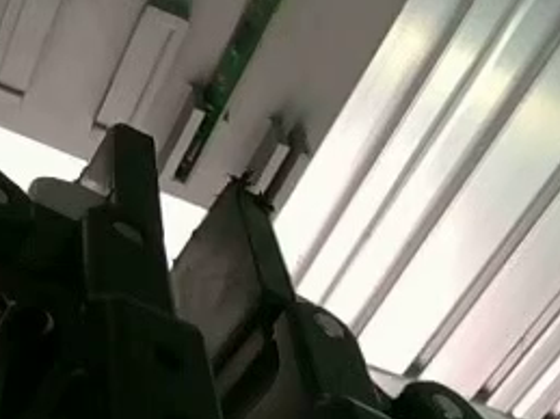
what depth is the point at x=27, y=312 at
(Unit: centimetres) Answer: 10.6 centimetres
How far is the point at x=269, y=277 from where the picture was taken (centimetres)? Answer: 13.2 centimetres
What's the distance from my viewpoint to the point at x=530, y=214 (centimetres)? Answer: 40.1 centimetres
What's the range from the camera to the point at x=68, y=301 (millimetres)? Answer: 107 millimetres
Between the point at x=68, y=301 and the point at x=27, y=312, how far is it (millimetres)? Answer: 5 millimetres
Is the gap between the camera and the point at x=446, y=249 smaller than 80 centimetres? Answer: Yes
